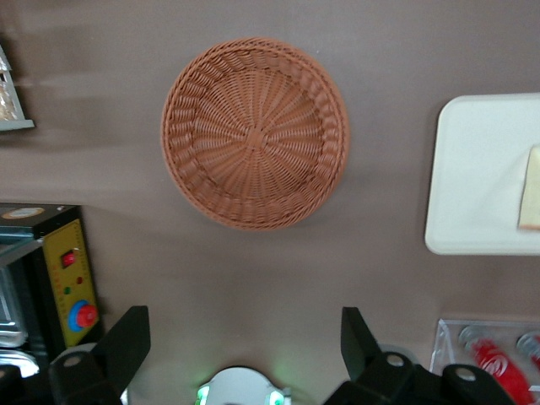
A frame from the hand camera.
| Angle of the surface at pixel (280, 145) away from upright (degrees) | 87° |
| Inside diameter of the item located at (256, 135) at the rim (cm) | 27.4 cm |
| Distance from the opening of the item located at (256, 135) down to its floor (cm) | 5.0 cm |
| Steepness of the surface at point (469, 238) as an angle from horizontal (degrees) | 0° |
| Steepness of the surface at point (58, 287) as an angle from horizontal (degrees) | 89° |
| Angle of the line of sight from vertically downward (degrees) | 18° |
